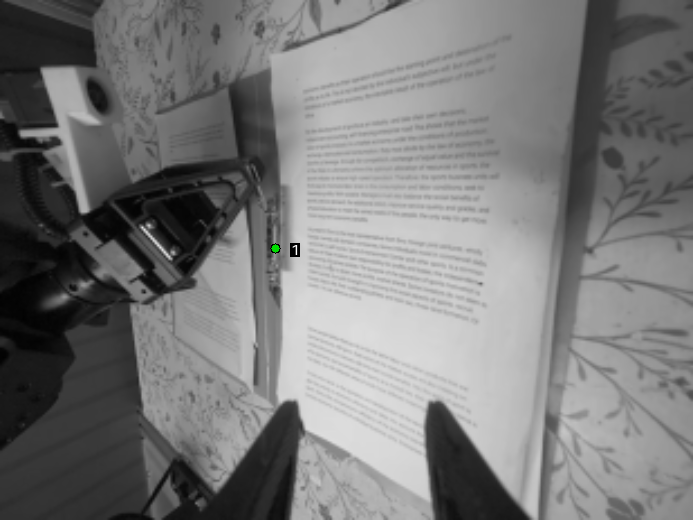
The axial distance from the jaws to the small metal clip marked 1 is 17.6 centimeters.
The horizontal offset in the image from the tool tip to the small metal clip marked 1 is 7.6 centimeters left.
